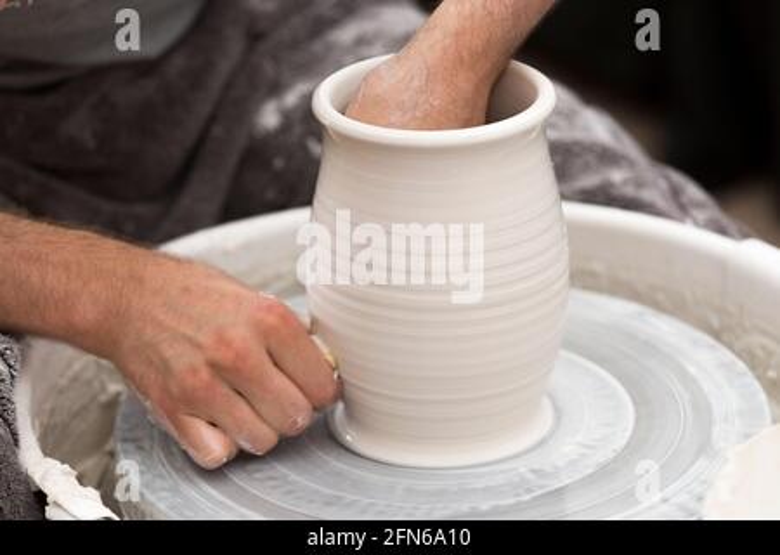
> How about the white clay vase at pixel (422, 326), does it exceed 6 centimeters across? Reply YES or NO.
YES.
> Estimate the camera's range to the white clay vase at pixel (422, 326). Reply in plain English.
Relative to the camera, the white clay vase at pixel (422, 326) sits at a depth of 108.6 centimeters.
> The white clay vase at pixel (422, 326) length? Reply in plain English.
The span of the white clay vase at pixel (422, 326) along its longest direction is 21.5 centimeters.
